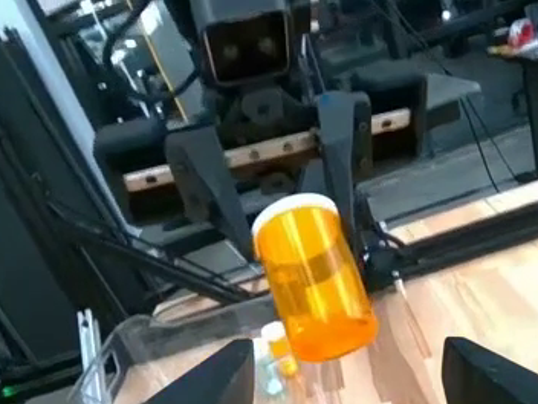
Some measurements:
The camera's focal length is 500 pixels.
Operator: The orange medicine bottle seen at (320, 296) and the white cap seen at (269, 332): which one is nearer to the camera?
A. the orange medicine bottle
B. the white cap
Robot: A
Operator: teleop here, will the orange medicine bottle seen at (320, 296) fit between the pads at 10 mm open?
A. No
B. Yes
Robot: A
Operator: Tell me how far it is between the orange medicine bottle seen at (320, 296) and the small bottle seen at (286, 371).
A. 765 mm
B. 2966 mm
C. 1507 mm
D. 389 mm
Robot: D
Operator: Let me know the length of the orange medicine bottle seen at (320, 296).
A. 68 mm
B. 150 mm
C. 14 mm
D. 31 mm
Robot: A
